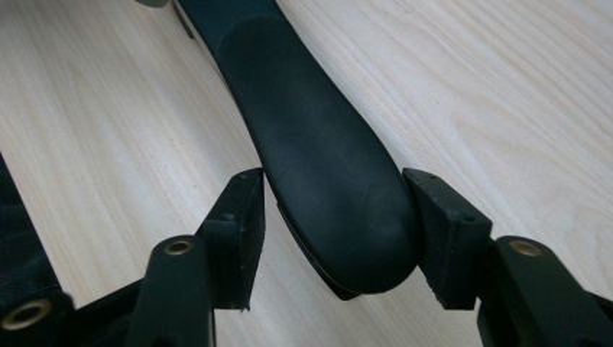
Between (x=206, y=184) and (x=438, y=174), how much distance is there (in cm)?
13.4

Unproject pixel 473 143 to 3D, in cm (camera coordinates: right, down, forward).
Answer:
(9.5, -1.7, 17.7)

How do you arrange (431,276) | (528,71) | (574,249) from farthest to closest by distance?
(528,71), (574,249), (431,276)

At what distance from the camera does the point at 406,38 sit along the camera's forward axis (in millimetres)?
197

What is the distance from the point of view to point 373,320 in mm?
160

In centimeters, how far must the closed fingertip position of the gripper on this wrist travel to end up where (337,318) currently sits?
8.6

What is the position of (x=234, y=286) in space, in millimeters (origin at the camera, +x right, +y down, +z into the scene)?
(-17, 27, 73)

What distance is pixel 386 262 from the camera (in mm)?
82

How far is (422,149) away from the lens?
0.179 metres

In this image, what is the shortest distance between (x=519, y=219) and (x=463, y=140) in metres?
0.050

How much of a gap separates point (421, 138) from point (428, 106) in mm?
21

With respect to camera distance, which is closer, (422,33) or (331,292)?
(331,292)

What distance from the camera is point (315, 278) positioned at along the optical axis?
0.553 ft

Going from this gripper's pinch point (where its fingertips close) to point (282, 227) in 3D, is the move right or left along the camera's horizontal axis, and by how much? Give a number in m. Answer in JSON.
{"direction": "left", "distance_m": 0.022}

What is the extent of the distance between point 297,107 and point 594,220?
0.170 meters

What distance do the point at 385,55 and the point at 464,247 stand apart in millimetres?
154

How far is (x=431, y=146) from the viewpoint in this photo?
0.179 metres

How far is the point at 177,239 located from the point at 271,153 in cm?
3.8

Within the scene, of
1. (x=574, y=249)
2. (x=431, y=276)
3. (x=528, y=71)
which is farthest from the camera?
(x=528, y=71)

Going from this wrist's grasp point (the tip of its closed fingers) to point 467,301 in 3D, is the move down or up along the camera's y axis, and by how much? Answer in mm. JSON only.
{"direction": "down", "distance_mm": 24}

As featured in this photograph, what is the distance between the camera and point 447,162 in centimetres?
17.6

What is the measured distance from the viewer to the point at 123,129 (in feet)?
0.663

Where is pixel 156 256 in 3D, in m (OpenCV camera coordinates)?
(-0.031, 0.017, 0.065)

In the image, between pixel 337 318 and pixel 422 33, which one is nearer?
pixel 337 318

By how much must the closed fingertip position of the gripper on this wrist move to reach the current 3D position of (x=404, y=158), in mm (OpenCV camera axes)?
(47, -15, 66)

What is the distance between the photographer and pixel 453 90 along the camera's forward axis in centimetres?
18.6
